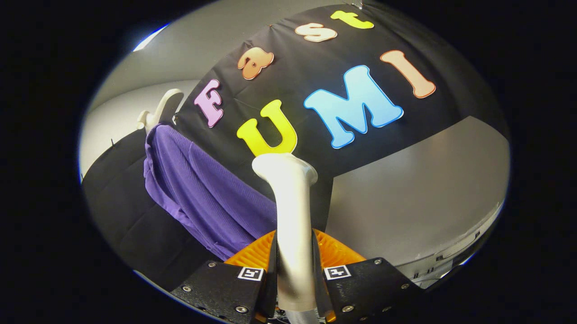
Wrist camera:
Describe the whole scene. A fisheye view shows a gripper holding a white, curved object in front of a black backdrop. Colourful letters are attached to the backdrop, and a purple garment hangs on the left. A plain grey surface and a light-coloured wall are visible around it.
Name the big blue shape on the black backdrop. A letter M
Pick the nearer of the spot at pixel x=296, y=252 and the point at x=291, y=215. the spot at pixel x=296, y=252
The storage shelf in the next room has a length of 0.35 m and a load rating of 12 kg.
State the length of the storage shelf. The storage shelf is 0.35 m long.
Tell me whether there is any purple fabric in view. Yes, there is purple fabric on the left side.
